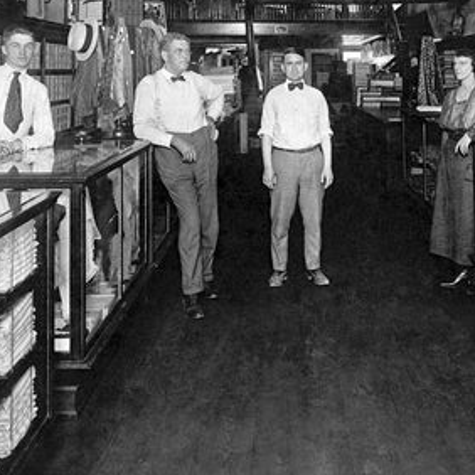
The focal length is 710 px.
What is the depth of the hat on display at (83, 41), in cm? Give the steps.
Edges: (83, 21), (83, 61)
True span ~ 29.9 cm
Span in the image = 61 - 21 = 40 px
Distance = focal length * true span / span in the image = 710 * 29.9 / 40 = 530.7 cm
